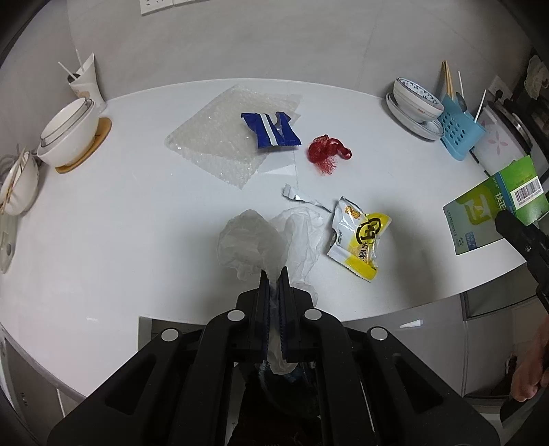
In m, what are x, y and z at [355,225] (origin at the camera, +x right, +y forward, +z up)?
(0.110, 0.266, 0.000)

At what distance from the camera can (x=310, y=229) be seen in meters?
0.15

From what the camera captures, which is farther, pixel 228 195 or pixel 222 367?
pixel 228 195

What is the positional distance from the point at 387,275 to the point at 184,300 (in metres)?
0.26

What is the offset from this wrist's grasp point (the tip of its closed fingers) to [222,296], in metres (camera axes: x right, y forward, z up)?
(-0.056, 0.091, -0.044)

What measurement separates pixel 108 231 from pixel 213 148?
21.2 cm

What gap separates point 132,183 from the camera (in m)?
0.28

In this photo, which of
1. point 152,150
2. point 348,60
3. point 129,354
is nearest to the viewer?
point 129,354

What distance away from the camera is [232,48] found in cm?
36.5

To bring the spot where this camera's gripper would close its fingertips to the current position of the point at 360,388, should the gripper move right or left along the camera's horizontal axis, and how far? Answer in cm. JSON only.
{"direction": "right", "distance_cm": 2.4}

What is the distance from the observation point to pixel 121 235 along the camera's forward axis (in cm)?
24.1

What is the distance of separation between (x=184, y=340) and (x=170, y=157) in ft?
1.04

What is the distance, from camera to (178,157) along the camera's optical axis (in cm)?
30.9

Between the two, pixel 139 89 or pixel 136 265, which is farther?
pixel 139 89

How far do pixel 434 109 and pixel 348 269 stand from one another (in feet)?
1.49

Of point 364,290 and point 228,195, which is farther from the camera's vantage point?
point 228,195

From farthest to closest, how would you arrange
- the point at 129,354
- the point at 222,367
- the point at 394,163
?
1. the point at 394,163
2. the point at 129,354
3. the point at 222,367

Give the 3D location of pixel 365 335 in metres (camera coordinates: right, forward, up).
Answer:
(0.034, 0.065, -0.041)

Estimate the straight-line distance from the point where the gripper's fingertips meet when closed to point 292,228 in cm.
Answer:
3.6

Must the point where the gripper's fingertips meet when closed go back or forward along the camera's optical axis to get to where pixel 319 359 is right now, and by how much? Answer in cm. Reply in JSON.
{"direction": "back", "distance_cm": 7.3}

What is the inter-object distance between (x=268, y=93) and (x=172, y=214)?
352 mm

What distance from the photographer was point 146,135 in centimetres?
33.4

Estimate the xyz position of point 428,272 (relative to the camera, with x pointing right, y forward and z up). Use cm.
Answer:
(23.5, 25.1, -7.1)

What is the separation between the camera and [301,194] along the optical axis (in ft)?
0.95

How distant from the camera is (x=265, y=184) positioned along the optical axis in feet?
0.96

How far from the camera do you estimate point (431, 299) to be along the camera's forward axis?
23.4 centimetres

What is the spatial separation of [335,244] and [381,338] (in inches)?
6.77
